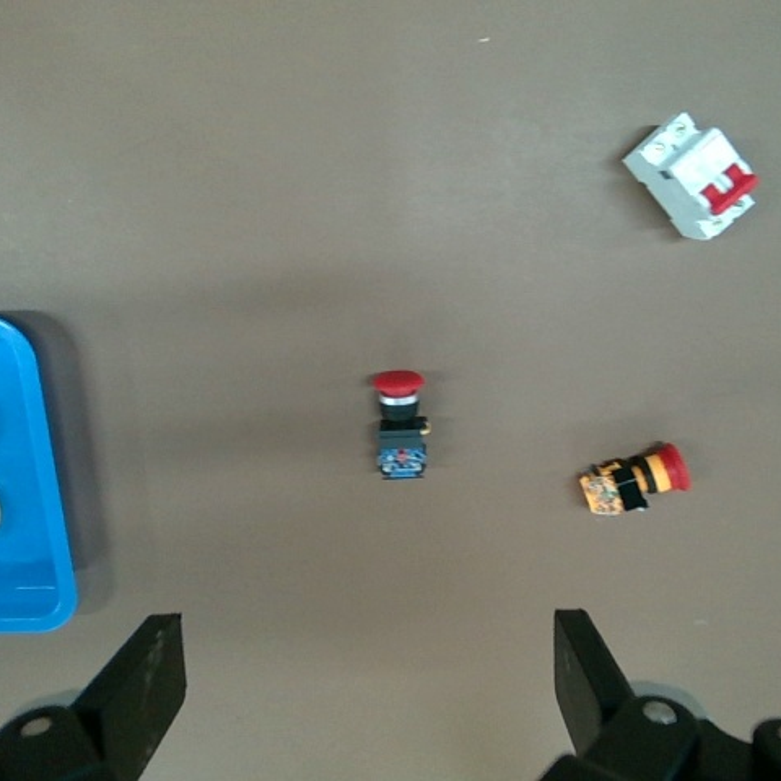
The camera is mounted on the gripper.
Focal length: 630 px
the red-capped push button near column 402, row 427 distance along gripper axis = 31cm.
